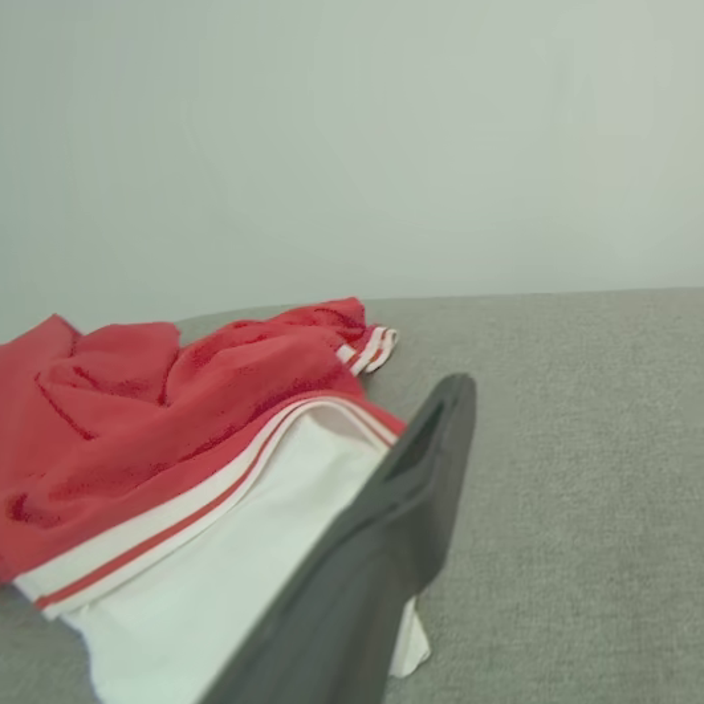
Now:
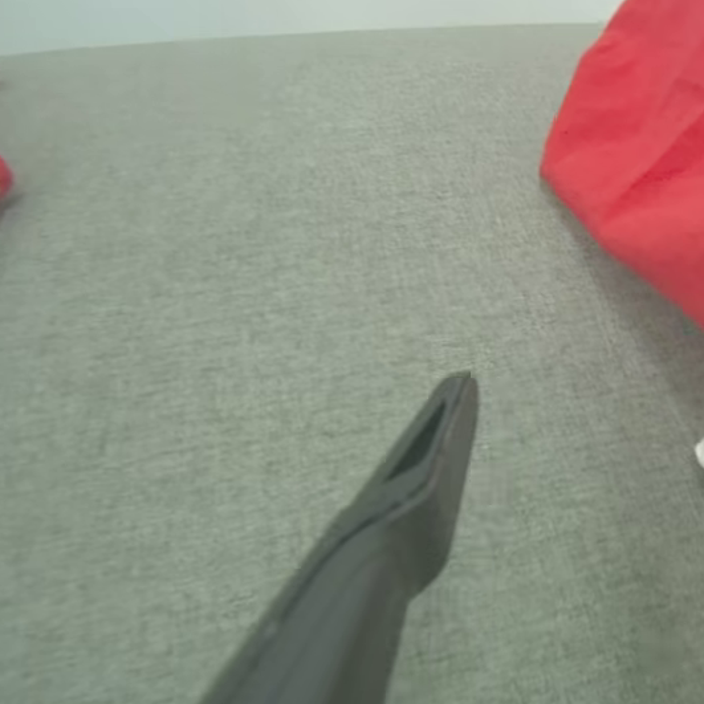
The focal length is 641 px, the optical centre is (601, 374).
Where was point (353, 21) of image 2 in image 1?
[630, 260]
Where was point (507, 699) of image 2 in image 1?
out of view
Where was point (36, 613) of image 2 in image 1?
out of view
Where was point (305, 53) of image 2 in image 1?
[633, 328]
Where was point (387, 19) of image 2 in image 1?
[660, 258]
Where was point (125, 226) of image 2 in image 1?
[535, 526]
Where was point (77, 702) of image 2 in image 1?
out of view
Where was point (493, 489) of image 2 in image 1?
out of view
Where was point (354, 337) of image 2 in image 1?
out of view
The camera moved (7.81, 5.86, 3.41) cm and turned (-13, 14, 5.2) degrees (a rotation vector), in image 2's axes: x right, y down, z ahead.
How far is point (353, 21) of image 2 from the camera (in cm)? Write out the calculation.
Match in image 1: (630, 260)
Lens distortion: too large to triangulate
Depth by eye ≈ 54.4 cm
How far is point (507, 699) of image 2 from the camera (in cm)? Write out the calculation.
Match in image 1: out of view, so can't triangulate
Depth by eye ≈ 13.3 cm
